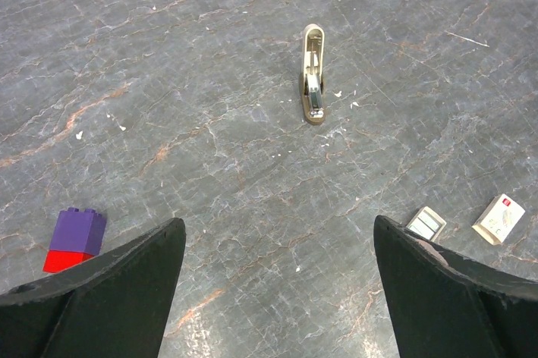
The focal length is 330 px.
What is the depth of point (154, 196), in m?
0.356
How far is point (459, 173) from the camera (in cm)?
40.2
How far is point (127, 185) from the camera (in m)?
0.357
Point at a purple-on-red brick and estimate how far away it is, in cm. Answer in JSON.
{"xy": [79, 231], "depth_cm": 30.5}
